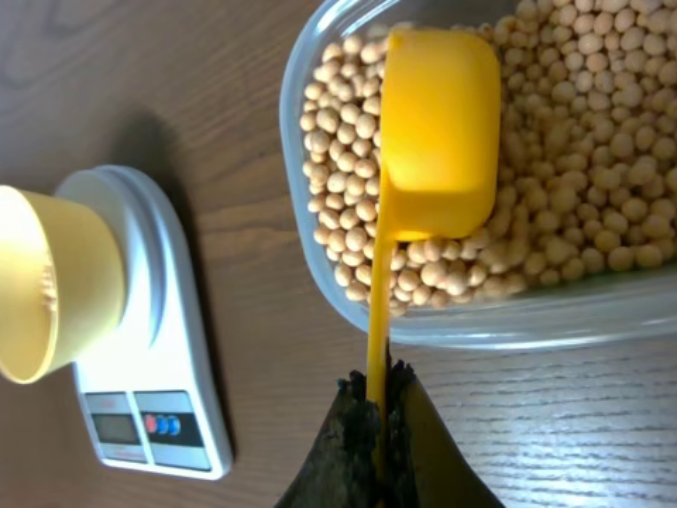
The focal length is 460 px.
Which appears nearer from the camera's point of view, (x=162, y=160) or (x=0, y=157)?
(x=162, y=160)

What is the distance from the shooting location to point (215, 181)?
29.6cm

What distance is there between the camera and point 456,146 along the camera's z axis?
114 millimetres

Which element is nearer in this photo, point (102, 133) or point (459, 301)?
point (459, 301)

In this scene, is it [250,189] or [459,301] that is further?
[250,189]

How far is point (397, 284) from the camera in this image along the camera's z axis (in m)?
0.142

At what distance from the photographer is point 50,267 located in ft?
0.823

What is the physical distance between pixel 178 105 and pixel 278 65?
0.304 ft

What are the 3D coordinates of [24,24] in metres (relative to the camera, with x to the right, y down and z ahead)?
(-0.292, -0.214, 0.441)

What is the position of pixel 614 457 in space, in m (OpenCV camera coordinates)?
(0.107, 0.079, 0.170)

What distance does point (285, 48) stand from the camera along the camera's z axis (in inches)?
10.05

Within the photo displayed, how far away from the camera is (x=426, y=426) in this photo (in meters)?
0.070

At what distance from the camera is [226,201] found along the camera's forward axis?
291 millimetres

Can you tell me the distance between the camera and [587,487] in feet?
0.580

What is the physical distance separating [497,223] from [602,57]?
56 millimetres

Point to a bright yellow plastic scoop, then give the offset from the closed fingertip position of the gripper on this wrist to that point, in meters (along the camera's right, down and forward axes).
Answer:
(440, 134), offset (0.020, -0.064, 0.019)

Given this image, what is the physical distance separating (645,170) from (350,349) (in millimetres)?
162

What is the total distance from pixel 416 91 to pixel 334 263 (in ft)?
0.203
